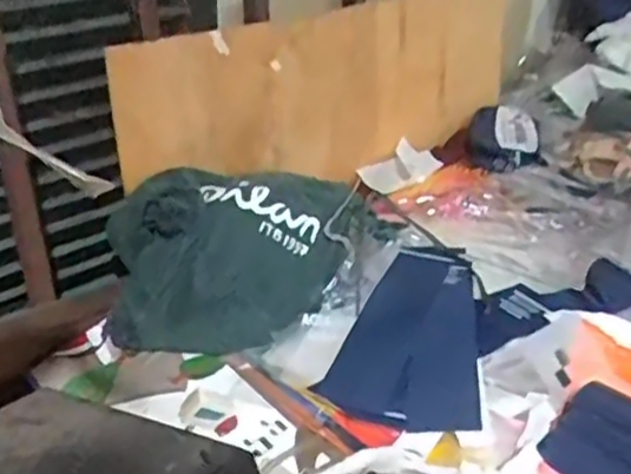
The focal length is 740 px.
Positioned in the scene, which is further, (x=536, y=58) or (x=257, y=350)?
(x=536, y=58)

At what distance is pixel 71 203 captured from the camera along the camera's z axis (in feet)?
4.50

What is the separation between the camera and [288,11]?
1404 mm

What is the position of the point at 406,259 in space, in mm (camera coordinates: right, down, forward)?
(164, 42, 1340)

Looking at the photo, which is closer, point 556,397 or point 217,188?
point 556,397

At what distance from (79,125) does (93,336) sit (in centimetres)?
36.9

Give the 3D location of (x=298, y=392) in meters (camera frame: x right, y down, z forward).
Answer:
(-0.024, 0.222, 1.050)

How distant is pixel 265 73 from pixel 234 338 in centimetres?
54.0

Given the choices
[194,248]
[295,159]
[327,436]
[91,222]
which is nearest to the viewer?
[327,436]

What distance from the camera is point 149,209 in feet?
3.97

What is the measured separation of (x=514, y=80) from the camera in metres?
2.36

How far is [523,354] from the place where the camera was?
1.05 m

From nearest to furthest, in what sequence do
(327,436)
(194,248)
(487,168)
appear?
1. (327,436)
2. (194,248)
3. (487,168)

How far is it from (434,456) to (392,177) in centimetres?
86.1

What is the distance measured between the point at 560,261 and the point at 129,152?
799mm

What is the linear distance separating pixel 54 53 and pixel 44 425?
30.99 inches

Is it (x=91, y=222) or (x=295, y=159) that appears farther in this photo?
(x=295, y=159)

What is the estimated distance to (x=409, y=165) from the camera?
5.485 ft

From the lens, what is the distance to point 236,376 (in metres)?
1.06

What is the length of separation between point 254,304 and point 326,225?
203 millimetres

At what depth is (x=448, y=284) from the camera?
1257 mm

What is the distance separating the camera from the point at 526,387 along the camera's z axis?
102.5 cm

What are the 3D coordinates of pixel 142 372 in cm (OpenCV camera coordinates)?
(-26.0, 20.2, 110.0)
